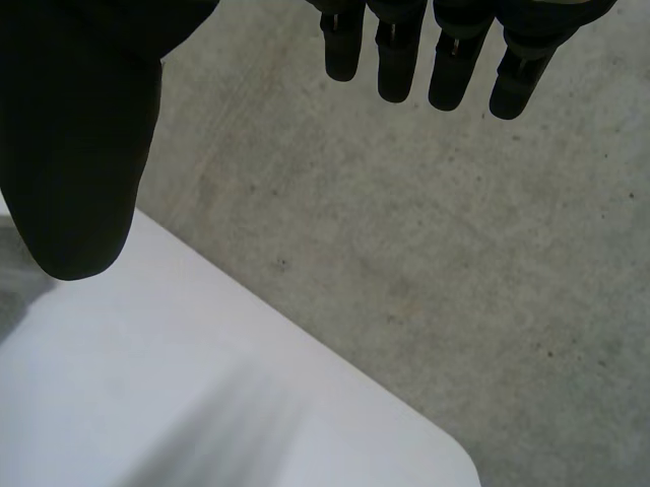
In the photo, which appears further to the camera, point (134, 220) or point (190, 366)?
point (134, 220)

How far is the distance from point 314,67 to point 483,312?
0.472 metres

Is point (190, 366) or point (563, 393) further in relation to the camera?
point (563, 393)

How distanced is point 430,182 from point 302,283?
0.876 feet

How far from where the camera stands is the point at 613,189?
1.878ft

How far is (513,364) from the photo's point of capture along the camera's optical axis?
0.634 m

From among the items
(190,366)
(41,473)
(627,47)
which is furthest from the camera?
(627,47)

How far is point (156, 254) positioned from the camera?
2.014 feet

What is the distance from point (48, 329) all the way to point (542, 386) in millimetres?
675

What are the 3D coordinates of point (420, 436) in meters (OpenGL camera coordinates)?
(0.151, -0.299, -0.604)

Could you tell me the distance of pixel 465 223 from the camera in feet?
2.031

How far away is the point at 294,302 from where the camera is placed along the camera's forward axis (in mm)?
690

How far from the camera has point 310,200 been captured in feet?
2.168

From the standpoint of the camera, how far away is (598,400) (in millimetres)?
616

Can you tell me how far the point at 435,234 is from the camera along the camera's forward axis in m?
0.630

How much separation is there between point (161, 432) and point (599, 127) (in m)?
0.665

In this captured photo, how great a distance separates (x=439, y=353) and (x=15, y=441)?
1.829ft

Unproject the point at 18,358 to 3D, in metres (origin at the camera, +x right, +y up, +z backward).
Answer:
(-0.248, -0.097, -0.324)

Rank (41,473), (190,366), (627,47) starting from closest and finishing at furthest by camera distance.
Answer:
(41,473), (190,366), (627,47)

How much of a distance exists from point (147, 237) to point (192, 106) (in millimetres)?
235

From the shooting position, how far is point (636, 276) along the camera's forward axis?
58.3cm

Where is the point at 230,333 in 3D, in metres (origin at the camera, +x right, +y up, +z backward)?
(-0.124, -0.126, -0.542)

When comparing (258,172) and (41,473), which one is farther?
(258,172)
